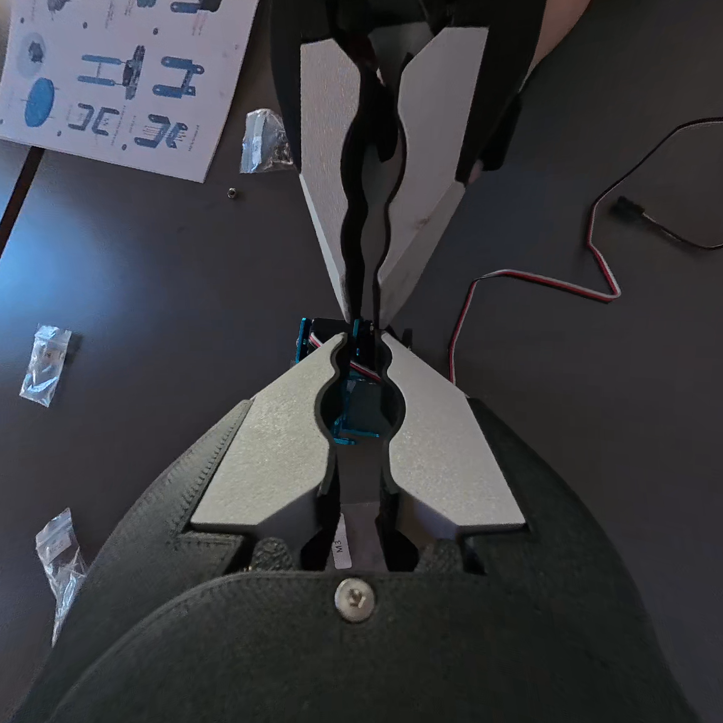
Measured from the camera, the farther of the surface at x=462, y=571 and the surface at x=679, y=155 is the surface at x=679, y=155.
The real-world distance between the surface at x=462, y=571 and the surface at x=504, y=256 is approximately 179 millimetres.
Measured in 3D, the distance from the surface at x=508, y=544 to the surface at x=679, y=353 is 171 millimetres.
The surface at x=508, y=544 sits 60 millimetres from the camera.
